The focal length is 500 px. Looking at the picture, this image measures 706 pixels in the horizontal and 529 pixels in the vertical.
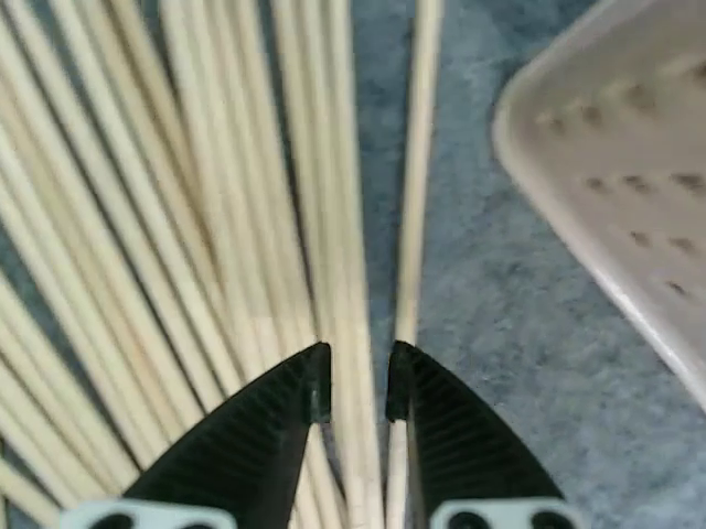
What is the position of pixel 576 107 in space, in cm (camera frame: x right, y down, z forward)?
(4.0, -3.0, 9.6)

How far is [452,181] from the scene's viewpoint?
0.14 metres

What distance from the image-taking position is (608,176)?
102 mm

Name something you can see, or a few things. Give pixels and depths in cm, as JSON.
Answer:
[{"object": "single stick", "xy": [417, 165], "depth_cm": 14.0}]

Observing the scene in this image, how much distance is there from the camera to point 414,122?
138 millimetres

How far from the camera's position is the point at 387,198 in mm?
141

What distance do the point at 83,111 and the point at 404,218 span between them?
0.09 meters

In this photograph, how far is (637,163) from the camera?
8.9 cm

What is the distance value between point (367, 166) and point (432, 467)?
0.08 metres

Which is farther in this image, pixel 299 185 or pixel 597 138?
pixel 299 185

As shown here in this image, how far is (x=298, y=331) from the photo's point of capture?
0.14 meters

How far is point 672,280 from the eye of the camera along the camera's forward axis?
0.11 meters

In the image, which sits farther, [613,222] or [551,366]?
[551,366]

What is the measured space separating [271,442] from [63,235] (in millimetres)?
87

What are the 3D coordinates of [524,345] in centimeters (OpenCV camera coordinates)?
(4.7, 2.4, 14.8)

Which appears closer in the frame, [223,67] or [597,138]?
[597,138]

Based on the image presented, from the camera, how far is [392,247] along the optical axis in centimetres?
14.3

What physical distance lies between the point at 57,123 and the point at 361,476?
0.423 ft
